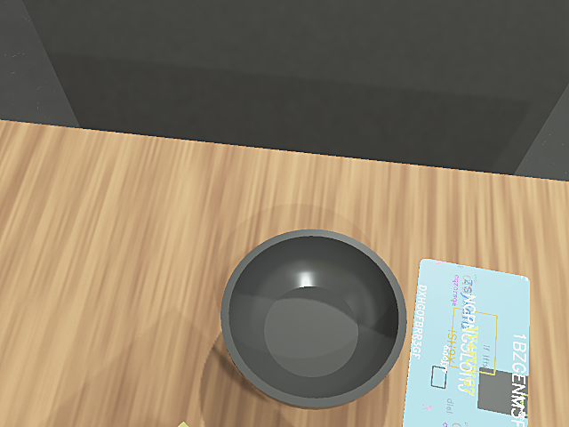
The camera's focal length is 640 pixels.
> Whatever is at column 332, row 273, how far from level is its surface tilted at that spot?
About 41 deg.
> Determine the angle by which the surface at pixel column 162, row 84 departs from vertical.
About 0 deg.
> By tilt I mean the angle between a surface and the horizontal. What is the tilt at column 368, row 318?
About 37 deg.
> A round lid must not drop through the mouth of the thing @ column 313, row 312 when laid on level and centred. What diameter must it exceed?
About 74mm.
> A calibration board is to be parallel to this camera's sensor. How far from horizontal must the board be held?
About 28 deg.
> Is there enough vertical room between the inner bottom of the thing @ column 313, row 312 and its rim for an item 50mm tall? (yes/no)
No.
